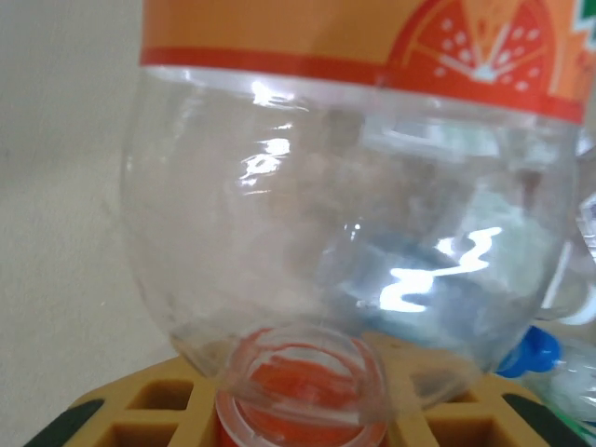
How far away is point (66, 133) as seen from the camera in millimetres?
195

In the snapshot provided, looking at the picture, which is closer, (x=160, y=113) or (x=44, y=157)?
(x=44, y=157)

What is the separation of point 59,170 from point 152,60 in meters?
0.084

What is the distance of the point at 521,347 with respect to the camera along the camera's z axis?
9.88 inches

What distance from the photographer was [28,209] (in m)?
0.189

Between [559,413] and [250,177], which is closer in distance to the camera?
[250,177]

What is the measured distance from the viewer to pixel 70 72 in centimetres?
19.6

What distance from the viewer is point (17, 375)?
0.609 feet

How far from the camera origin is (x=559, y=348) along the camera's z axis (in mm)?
257

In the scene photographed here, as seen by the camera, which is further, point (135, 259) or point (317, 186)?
point (317, 186)

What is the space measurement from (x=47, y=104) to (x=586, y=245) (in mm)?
373

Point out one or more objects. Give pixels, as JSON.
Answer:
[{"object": "orange label", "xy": [307, 35]}]

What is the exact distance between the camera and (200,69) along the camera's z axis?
0.224 m

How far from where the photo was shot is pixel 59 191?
19.3 centimetres

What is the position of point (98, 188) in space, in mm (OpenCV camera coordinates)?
(-108, -18, 199)

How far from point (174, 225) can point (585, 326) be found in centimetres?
35.9

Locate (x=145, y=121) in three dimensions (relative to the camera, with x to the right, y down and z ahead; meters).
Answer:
(-0.087, -0.058, 0.211)

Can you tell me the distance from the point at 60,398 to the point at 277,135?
19.3 cm
